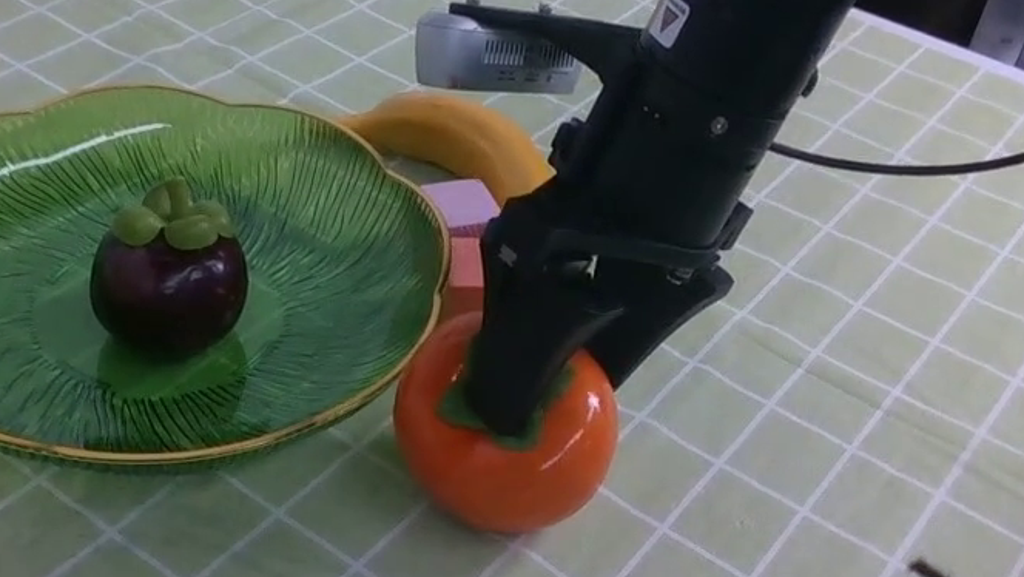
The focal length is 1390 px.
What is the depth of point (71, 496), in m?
0.511
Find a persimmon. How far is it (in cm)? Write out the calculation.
Pixel: (512, 485)
Edge pixels: (397, 391), (608, 469)
Size in the image = sqrt((608 - 397)^2 + (469 - 391)^2) = 225 px
Real size ≈ 8.2 cm
Distance = focal length * real size / size in the image = 1390 * 8.2 / 225 = 50.7 cm
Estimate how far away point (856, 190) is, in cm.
71.4
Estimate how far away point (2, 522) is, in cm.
50.1
